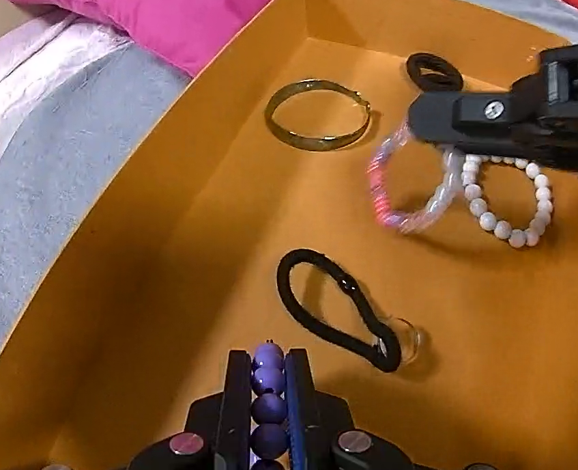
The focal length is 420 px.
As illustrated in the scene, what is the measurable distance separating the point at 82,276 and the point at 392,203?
0.150m

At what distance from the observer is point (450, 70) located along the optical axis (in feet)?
0.882

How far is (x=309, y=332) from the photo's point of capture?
0.173 meters

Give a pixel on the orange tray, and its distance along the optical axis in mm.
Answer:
[153,223], 186 mm

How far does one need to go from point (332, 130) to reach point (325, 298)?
0.350 feet

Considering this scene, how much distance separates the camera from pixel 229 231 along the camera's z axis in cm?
20.4

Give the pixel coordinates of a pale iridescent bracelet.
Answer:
(405,189)

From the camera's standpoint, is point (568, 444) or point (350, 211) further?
point (350, 211)

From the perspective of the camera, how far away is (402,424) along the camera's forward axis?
0.151 meters

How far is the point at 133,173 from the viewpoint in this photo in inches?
6.36

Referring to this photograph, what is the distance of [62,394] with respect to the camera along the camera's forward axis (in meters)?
0.148

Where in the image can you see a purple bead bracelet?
[269, 408]

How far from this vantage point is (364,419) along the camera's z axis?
0.153 meters

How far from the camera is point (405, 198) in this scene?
21.2 cm

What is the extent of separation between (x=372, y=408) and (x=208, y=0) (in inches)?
10.26

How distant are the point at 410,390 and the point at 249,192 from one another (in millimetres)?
125

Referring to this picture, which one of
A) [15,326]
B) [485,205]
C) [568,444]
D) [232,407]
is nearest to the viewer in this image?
[232,407]

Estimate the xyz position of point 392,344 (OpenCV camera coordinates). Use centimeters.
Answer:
(4.0, 4.1, 15.4)

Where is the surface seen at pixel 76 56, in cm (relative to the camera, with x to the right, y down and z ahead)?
(-18.8, -16.4, 31.9)

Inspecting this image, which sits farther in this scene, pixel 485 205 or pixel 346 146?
pixel 346 146
